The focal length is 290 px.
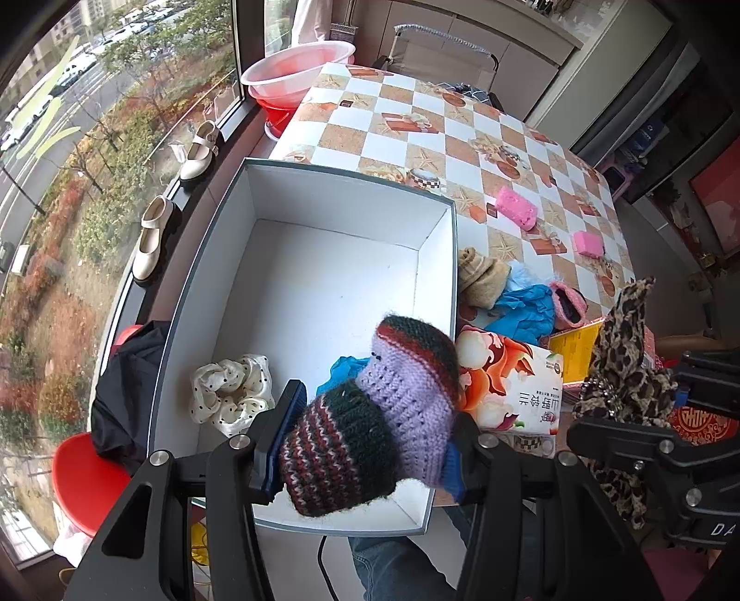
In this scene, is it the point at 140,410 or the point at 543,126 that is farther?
the point at 543,126

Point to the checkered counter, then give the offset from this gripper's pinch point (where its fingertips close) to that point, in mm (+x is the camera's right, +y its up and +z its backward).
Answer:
(463, 134), offset (186, 369, -292)

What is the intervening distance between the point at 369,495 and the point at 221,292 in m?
0.233

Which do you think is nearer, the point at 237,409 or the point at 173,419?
the point at 173,419

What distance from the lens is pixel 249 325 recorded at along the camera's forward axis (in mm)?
269

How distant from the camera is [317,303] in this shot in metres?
0.287

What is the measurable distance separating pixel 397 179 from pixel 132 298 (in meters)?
0.712

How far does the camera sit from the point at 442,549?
2.398 feet

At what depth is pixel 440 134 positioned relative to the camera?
409mm

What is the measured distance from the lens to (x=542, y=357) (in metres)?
0.249

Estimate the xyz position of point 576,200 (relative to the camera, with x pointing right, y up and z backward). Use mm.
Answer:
(454, 246, -443)

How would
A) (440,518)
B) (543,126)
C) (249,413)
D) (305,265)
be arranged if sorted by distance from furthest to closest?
(543,126)
(440,518)
(305,265)
(249,413)

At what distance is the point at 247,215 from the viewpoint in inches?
10.50

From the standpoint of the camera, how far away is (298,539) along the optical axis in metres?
0.644

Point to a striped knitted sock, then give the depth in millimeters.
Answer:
(370, 416), 81 millimeters

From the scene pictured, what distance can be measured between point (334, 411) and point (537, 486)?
0.066 m

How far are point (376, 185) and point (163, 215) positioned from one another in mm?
641

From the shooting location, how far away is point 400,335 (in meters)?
0.086

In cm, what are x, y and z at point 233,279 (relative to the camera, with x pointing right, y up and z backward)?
(-13.7, 3.8, -27.8)

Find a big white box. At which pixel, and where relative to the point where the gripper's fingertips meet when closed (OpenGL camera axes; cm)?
[323,286], offset (-4.1, 6.5, -16.3)
